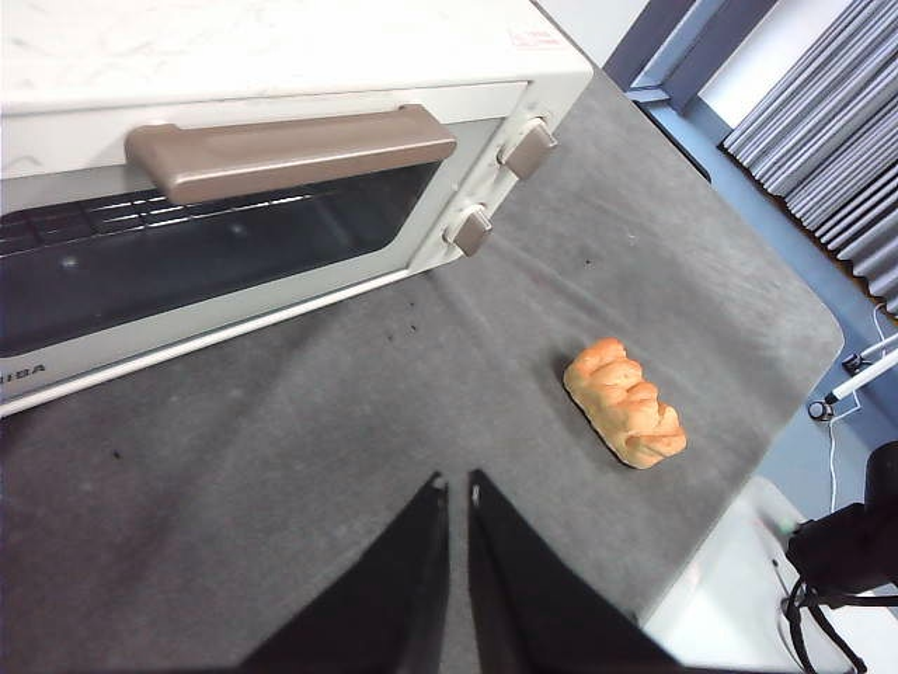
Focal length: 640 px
the oven near (254, 156) forward distance from tips along the gripper's pointing direction - 5 inches
left-right and up-down from the tool axis to the oven near (254, 156) - 3 inches left, 2 inches up
the bread near (627, 402) range from camera - 19 inches
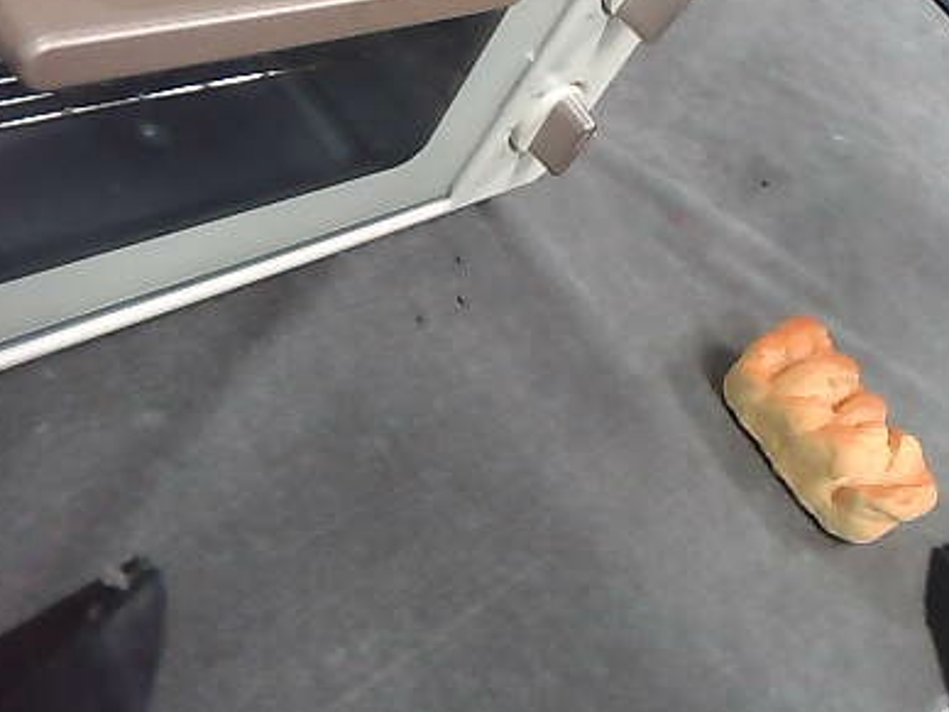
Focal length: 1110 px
the bread near (830, 429) forward distance from tips along the gripper's pointing direction - 13 inches
